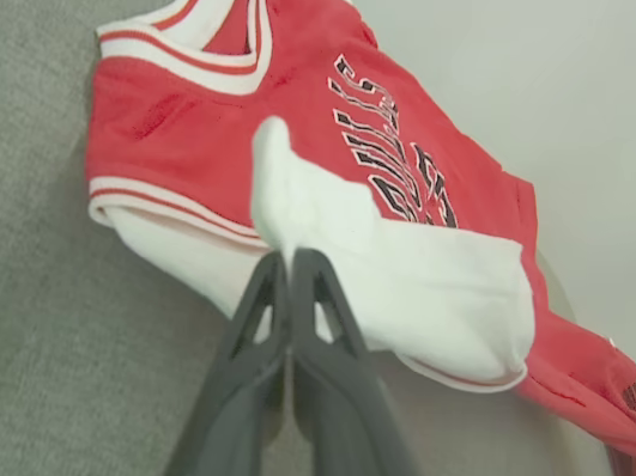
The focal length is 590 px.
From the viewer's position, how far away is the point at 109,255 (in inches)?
7.32

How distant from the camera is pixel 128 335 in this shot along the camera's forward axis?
0.181 meters

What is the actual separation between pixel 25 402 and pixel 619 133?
0.842 metres

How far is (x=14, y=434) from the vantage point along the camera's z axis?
14.4 cm

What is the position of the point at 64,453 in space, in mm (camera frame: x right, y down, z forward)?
(-70, 60, 152)

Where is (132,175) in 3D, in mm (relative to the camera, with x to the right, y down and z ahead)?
(-62, -21, 191)

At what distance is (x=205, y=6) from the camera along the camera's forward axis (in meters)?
0.270

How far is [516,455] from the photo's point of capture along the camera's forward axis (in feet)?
1.298

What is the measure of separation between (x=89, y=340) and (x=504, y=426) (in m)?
0.316

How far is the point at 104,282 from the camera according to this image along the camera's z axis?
0.181m

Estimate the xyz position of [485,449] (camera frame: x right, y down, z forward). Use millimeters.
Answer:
(103, 131, 358)

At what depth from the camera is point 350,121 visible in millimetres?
328

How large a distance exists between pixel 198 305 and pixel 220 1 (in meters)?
0.155

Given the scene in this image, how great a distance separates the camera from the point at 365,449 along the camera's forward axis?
0.069 meters

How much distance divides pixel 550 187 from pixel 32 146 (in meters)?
0.815

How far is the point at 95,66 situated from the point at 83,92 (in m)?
0.017

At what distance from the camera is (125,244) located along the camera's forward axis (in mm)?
192
